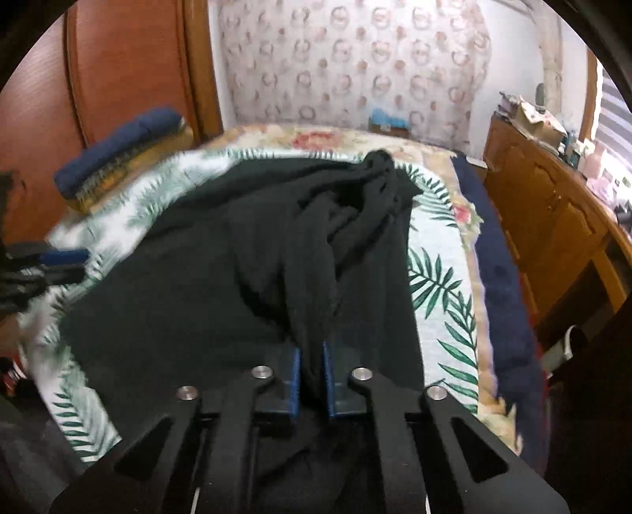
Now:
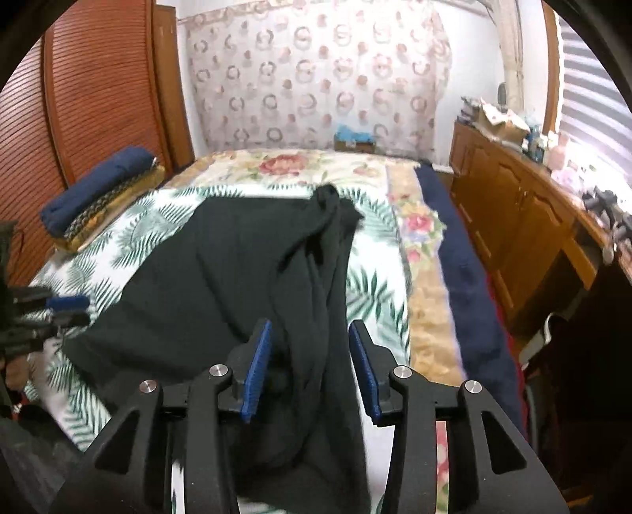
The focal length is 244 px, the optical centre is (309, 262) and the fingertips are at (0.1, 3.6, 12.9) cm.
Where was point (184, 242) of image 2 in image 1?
[209, 203]
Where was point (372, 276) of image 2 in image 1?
[435, 261]
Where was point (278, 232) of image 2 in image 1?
[321, 199]
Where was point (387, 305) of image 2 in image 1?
[455, 295]
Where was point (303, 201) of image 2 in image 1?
[353, 166]
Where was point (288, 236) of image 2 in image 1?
[334, 204]
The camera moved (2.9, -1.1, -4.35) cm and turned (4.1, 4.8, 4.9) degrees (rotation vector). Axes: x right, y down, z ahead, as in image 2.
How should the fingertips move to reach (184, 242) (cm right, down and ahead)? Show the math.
Match in image 1: (209, 203)
Lens distortion: too large to triangulate
Estimated depth ≈ 27.7 cm
Right of the camera ≈ -15.7 cm
Down from the camera ≈ -2.5 cm
Offset = (right, down, depth) − fingertips = (-15.7, -2.5, 27.7) − (0.1, 3.6, 12.9) = (-15.8, -6.1, 14.8) cm
Would closing now pinch that exact spot? no
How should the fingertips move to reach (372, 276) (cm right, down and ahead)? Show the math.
Match in image 1: (435, 261)
Lens distortion: too large to triangulate
Estimated depth ≈ 24.6 cm
Right of the camera = (x − centre x) × depth ÷ focal length = (372 − 309) × 24.6 ÷ 244 = 6.4 cm
Down from the camera = (y − centre y) × depth ÷ focal length = (276 − 262) × 24.6 ÷ 244 = 1.4 cm
Offset = (right, down, depth) − fingertips = (6.4, 1.4, 24.6) − (0.1, 3.6, 12.9) = (6.3, -2.2, 11.7) cm
Would closing now pinch that exact spot? no
